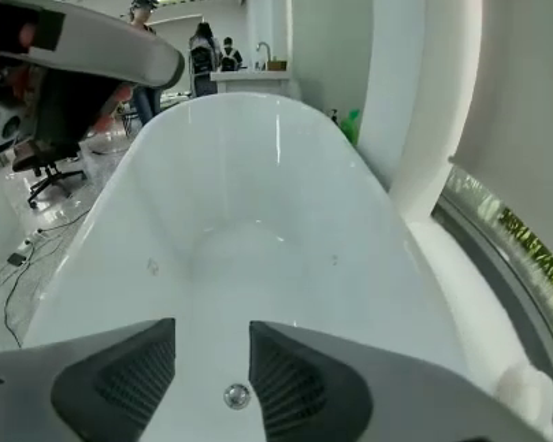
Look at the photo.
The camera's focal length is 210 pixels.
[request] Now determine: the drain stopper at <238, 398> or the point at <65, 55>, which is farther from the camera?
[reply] the drain stopper at <238, 398>
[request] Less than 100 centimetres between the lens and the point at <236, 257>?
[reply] yes
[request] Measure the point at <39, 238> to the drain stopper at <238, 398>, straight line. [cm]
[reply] ~144.0 centimetres
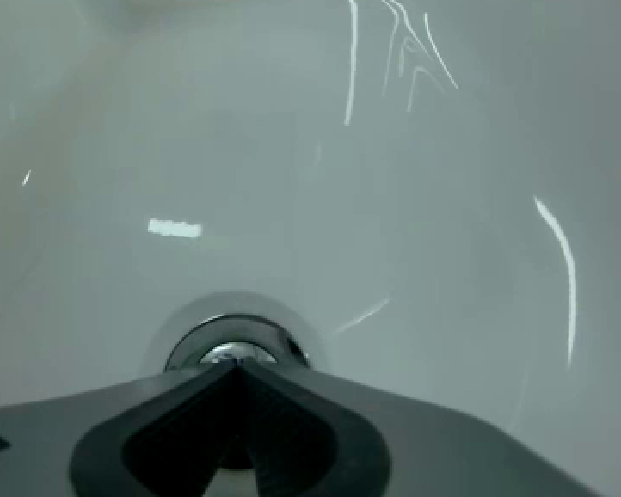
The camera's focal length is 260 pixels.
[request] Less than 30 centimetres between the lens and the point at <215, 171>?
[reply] yes
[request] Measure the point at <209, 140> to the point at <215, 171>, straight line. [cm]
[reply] ~3.1 centimetres
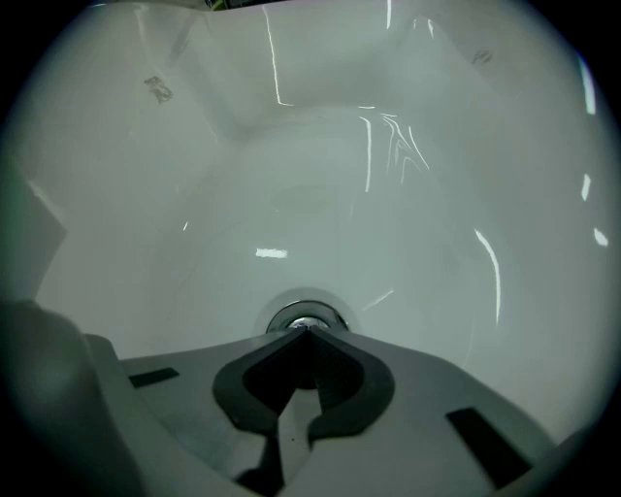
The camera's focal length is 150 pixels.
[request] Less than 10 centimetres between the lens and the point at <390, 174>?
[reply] no
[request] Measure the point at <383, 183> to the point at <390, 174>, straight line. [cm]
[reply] ~2.7 centimetres
